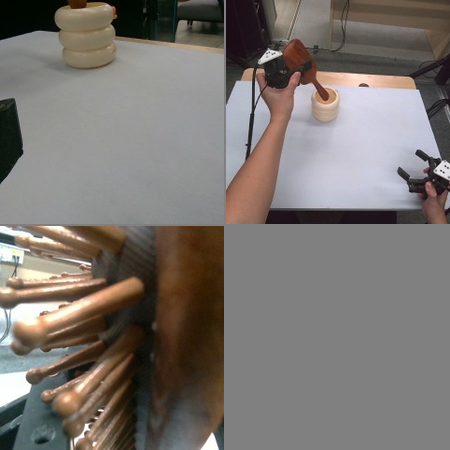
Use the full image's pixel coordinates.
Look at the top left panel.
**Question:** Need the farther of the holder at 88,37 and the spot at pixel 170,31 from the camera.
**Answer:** spot at pixel 170,31

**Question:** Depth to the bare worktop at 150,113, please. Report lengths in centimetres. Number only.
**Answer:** 25.0

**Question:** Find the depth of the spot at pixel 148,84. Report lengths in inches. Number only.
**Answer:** 12.5

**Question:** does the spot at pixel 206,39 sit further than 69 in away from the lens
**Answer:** Yes

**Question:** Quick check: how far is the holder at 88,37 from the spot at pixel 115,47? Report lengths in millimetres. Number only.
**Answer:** 62

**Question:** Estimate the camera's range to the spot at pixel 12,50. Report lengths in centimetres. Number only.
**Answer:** 54.3

